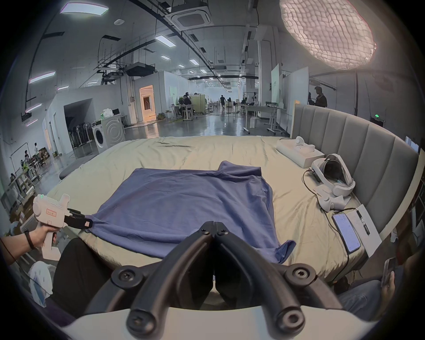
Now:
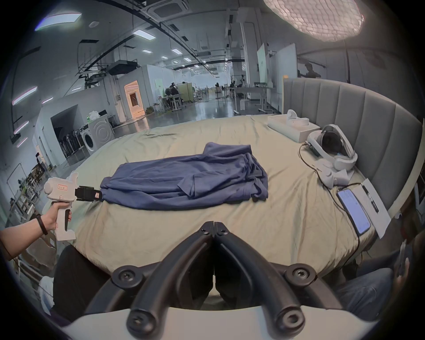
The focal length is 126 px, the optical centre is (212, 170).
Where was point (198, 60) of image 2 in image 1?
[213, 73]
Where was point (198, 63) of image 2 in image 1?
[213, 76]
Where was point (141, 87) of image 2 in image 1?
[155, 92]
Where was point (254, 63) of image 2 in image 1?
[267, 82]
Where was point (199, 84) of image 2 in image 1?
[212, 96]
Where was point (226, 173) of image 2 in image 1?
[238, 191]
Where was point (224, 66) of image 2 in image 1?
[238, 81]
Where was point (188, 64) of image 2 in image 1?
[204, 75]
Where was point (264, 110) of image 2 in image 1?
[273, 130]
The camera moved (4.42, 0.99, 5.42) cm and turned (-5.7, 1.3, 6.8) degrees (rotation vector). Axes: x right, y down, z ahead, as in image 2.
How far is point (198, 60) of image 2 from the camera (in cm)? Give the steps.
In image 1: (213, 73)
Lens distortion: too large to triangulate
Depth: about 515.2 cm
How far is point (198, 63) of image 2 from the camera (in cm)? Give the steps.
In image 1: (213, 76)
Lens distortion: too large to triangulate
Depth: about 528.4 cm
